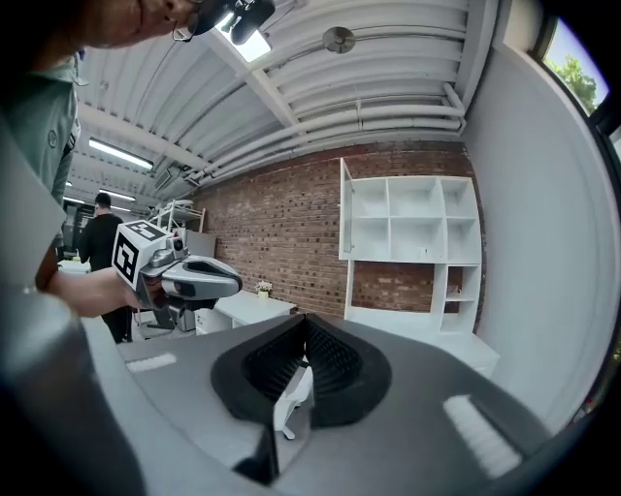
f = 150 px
If you measured from the camera, would the surface at (184, 212) or the hutch shelves located at (412, 237) be closer?
The hutch shelves located at (412, 237) is in front.
What's the spatial distance between the hutch shelves located at (412, 237) and the surface at (282, 251)?
Just about 133cm.
Between the surface at (391, 255) and the surface at (282, 190), how far is it?
I get 143cm.
the depth at the surface at (265, 294)?
Its depth is about 166cm.
Given the surface at (257, 212) and the surface at (249, 313), return the one farther from the camera.
The surface at (257, 212) is the farther one.
Tell me the distance from the viewpoint to the surface at (282, 190).
177cm from the camera.
Need depth of the surface at (391, 255) from the camera.
I'd estimate 117cm.
